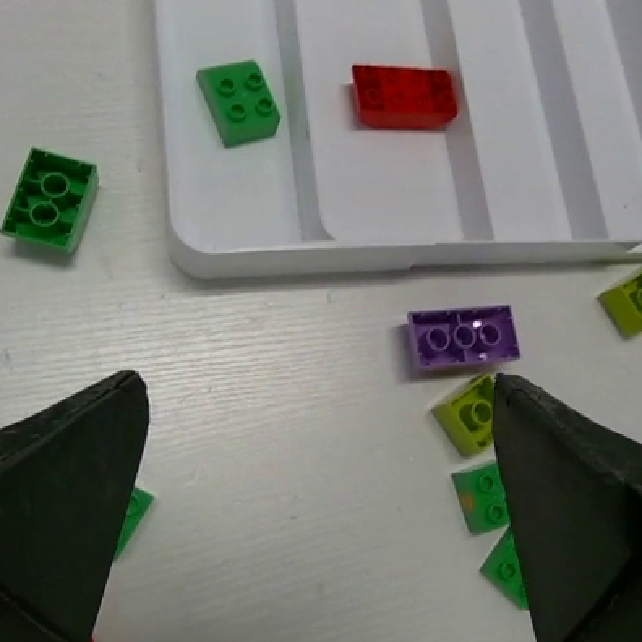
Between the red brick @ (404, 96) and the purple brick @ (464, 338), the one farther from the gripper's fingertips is the red brick.
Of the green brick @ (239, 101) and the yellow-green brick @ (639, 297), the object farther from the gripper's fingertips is the yellow-green brick.
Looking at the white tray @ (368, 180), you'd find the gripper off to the left in this shot.
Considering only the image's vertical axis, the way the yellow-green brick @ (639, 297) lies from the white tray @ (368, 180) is down.
